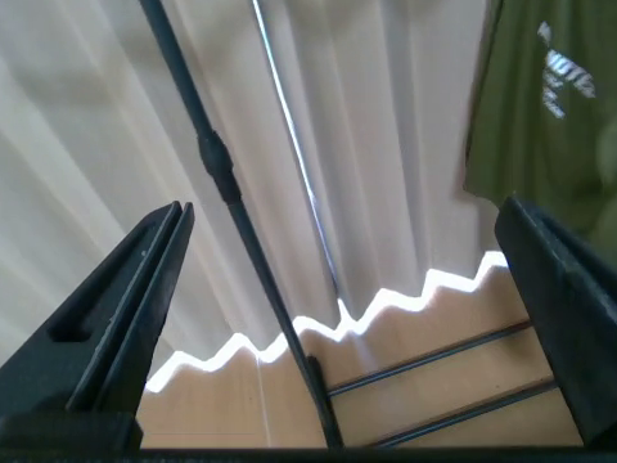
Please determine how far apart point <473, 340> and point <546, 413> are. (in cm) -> 22.8
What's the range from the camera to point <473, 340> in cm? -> 108.5
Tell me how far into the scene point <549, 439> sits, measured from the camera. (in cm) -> 89.9
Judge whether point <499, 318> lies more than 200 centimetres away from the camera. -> No.
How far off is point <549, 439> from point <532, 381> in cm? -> 13.1
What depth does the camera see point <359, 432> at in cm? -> 99.4
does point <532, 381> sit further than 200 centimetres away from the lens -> No.
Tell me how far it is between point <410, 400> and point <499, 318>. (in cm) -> 33.4
